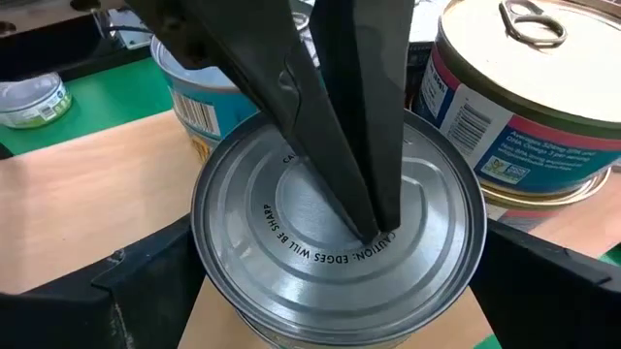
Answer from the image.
If the arm carries something sideways from the silver-topped can seen at (254,228) to the gold-topped can seen at (529,97), which direction does it move across the picture, right or left?
[A] right
[B] left
Answer:
A
Seen from the camera, to align the gripper with the gold-topped can seen at (529,97), should I move the gold-topped can seen at (529,97) right or left?
[A] left
[B] right
Answer:
A
